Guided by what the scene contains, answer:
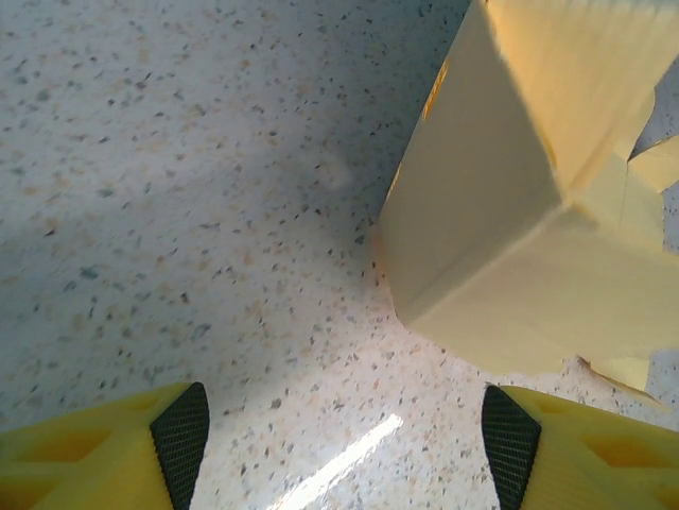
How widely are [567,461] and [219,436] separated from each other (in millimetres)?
108

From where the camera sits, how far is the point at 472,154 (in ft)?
0.304

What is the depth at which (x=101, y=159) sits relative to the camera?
13.3 centimetres

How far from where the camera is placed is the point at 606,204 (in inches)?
9.73

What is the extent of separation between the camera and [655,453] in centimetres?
6.3

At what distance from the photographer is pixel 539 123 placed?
0.074m

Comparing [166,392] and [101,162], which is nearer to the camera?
[166,392]

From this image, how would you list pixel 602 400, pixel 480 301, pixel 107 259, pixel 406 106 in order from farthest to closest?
pixel 602 400 → pixel 406 106 → pixel 107 259 → pixel 480 301

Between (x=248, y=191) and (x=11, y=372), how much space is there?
9.0 cm

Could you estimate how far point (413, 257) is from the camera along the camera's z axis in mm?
126

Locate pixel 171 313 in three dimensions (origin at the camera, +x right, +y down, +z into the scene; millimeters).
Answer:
(-55, 19, 135)

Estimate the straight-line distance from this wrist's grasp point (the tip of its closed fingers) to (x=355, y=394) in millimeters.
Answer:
68

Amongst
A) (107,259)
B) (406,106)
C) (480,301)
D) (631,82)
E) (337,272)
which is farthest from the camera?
(406,106)

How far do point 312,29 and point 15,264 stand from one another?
0.143 metres

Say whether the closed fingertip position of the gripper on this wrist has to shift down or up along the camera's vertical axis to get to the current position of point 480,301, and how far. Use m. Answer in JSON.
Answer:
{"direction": "up", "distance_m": 0.022}

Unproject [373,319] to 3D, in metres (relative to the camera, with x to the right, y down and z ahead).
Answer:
(0.014, 0.026, 0.168)

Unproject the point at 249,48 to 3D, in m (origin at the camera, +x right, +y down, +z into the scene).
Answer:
(-0.036, -0.082, 0.164)

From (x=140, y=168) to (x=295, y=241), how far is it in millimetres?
59

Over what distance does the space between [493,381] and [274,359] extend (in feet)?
0.347

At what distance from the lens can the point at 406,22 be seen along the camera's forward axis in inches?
8.07

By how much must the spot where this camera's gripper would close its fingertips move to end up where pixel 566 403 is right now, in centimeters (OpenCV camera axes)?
(4.2, -0.6, -1.4)

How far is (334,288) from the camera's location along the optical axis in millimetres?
162

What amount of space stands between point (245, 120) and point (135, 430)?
121mm

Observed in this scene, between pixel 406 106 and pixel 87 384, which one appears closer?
pixel 87 384

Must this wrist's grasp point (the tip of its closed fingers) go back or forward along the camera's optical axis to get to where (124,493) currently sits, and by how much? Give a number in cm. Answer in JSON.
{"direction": "back", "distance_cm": 3.3}

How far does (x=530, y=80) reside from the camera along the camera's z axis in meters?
0.077
